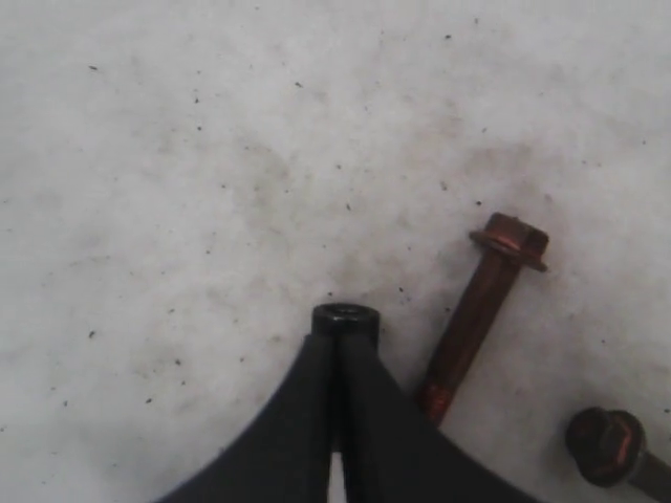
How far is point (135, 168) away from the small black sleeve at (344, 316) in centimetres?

roughly 7.1 centimeters

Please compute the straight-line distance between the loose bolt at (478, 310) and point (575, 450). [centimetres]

Estimated: 4.5 centimeters.

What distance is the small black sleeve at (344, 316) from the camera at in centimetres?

13.3 centimeters or so.

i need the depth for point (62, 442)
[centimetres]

Approximately 14.7 centimeters.

